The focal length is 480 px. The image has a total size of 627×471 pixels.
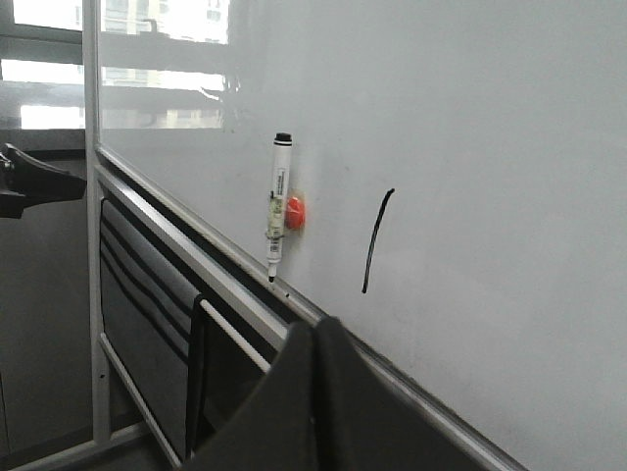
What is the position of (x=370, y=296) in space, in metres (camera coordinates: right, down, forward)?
(0.041, 0.055, 0.369)

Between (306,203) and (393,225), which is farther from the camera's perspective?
(306,203)

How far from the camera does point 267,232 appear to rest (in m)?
0.425

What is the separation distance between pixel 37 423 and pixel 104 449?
19.2 cm

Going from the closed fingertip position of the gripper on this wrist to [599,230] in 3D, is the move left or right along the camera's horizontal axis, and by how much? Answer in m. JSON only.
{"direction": "right", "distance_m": 0.137}

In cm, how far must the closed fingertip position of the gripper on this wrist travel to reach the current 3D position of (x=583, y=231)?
18.5

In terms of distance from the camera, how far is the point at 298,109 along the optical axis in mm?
409

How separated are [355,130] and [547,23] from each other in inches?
5.81

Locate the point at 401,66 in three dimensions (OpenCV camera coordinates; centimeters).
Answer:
(5.6, -10.5, 31.9)

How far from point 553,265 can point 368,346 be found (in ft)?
0.544

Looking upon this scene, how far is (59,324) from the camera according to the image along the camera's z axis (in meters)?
1.025

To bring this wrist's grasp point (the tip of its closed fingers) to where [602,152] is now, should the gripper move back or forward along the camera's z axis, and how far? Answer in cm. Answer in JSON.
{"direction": "forward", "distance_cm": 11.5}

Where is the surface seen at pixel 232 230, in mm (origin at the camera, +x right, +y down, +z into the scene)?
(-93, 5, 526)

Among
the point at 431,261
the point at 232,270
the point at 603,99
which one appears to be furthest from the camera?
the point at 232,270

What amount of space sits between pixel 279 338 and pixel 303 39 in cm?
27.2

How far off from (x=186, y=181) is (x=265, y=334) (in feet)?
0.757

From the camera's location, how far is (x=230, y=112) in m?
0.499

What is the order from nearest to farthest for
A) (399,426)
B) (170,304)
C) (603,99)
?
(399,426)
(603,99)
(170,304)

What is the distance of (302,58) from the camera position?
0.399 metres

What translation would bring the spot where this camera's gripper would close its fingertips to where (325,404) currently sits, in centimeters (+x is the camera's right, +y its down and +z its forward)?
(0.1, -0.1, -3.4)

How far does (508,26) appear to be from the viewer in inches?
10.25

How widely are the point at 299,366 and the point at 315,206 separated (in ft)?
1.054

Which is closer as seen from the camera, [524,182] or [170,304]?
[524,182]

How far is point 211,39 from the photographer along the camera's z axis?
516 mm

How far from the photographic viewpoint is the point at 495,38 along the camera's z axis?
0.267 meters

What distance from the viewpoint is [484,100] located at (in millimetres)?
276

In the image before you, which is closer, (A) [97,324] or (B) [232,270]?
(B) [232,270]
